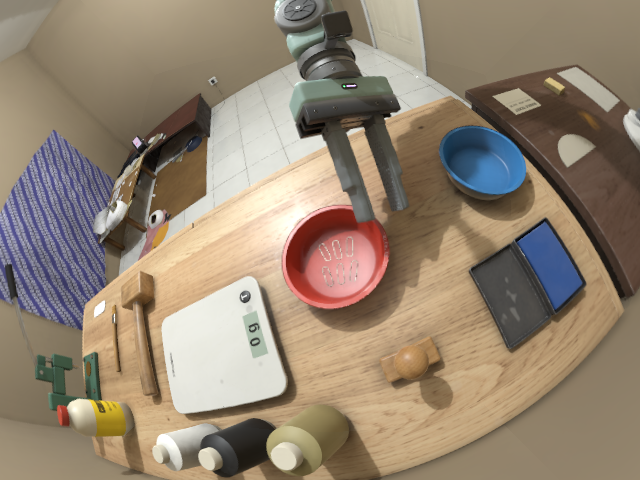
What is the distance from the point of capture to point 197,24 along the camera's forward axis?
5.207ft

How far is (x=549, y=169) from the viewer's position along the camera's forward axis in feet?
0.883

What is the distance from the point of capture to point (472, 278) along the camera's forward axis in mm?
247

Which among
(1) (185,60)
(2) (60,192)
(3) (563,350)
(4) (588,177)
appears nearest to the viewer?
(3) (563,350)

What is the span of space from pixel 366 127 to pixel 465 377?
1.000 feet

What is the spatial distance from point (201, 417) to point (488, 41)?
1.766 meters

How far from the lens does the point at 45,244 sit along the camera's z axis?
102.1 centimetres

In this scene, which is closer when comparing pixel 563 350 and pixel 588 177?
pixel 563 350

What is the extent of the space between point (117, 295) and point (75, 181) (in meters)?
2.174

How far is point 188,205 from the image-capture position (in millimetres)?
1709

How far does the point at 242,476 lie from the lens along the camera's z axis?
21.7cm

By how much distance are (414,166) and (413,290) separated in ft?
0.623

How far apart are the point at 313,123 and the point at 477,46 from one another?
4.803 ft

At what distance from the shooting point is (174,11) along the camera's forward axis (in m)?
1.354

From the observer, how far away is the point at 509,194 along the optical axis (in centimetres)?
27.2

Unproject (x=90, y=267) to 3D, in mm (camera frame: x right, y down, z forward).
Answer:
(-1977, 237, 1437)

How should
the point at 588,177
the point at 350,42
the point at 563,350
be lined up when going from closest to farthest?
the point at 563,350, the point at 588,177, the point at 350,42

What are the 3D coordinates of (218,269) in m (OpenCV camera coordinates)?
(-0.169, 0.049, 0.381)

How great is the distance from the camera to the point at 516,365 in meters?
0.187

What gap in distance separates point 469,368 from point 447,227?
0.580 ft

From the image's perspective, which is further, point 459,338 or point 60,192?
point 60,192

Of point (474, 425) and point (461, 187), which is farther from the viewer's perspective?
point (461, 187)

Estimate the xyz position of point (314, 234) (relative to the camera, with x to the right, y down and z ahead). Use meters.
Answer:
(-0.008, -0.008, 0.337)
